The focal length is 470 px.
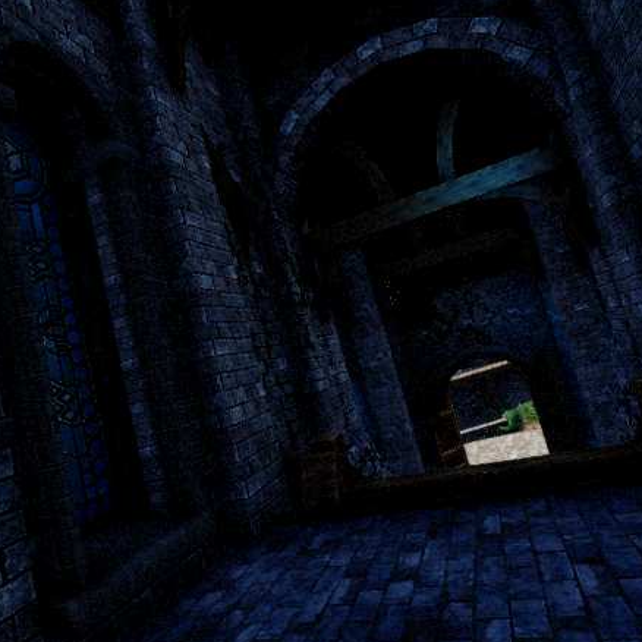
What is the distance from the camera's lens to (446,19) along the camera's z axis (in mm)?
7208

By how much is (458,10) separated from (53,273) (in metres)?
7.08

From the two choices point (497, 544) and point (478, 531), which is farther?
point (478, 531)

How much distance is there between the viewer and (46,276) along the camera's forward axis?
392 centimetres

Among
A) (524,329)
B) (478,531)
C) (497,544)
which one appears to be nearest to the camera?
(497,544)

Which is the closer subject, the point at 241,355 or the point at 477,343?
the point at 241,355

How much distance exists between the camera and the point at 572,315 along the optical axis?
12270 mm

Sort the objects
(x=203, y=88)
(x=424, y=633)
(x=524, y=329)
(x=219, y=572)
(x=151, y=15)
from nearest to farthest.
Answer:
(x=424, y=633) < (x=219, y=572) < (x=151, y=15) < (x=203, y=88) < (x=524, y=329)

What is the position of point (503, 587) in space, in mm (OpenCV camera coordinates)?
(1073, 1596, 2943)

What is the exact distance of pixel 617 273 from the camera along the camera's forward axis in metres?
6.97

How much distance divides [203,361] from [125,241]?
4.84 ft

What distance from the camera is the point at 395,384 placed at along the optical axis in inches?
533

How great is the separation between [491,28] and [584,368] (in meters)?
8.39

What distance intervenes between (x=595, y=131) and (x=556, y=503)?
4890 mm

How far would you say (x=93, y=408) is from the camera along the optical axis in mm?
4032

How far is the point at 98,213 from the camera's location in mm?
4177

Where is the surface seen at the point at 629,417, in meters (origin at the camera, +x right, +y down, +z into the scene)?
(4.34, 1.37, 7.20)

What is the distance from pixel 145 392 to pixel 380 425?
10.4m

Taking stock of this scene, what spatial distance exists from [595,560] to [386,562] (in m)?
1.35

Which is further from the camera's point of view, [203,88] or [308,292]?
[308,292]

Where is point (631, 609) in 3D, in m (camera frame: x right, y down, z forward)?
(1.53, 1.44, 2.52)

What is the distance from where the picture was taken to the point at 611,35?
18.5 ft

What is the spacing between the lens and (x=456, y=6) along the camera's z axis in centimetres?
744
